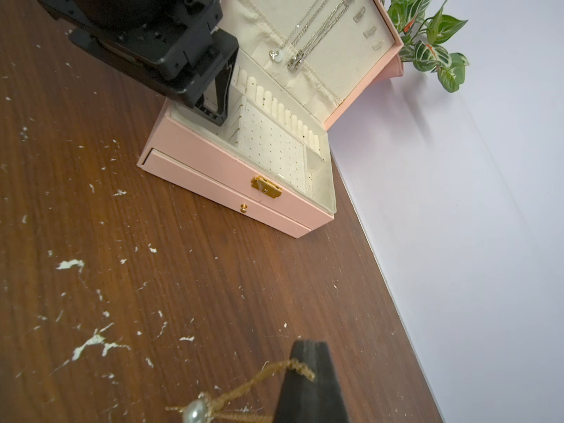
Question: What's the depth of the jewelry box at column 210, row 161 in this frame? No need to be exact.
Answer: 27 cm

Question: What's the depth of the spot at column 441, row 317 in this frame? No need to be exact.
Answer: 49 cm

Question: What's the depth of the spot at column 548, row 385 in this frame? No need to be exact.
Answer: 39 cm

Question: What's the depth of the spot at column 36, row 314 in this frame? No need to be exact.
Answer: 18 cm

Question: What's the depth of the spot at column 243, row 113 in this frame? No need to be exact.
Answer: 34 cm

Question: What's the depth of the spot at column 443, row 260 in this frame? No need to be exact.
Answer: 47 cm

Question: How far into the scene is the spot at column 542, row 185, counting from the camera? No need to be exact.
Answer: 38 cm

Question: What's the camera depth reading for the spot at column 256, row 143? No need to be exact.
Answer: 34 cm

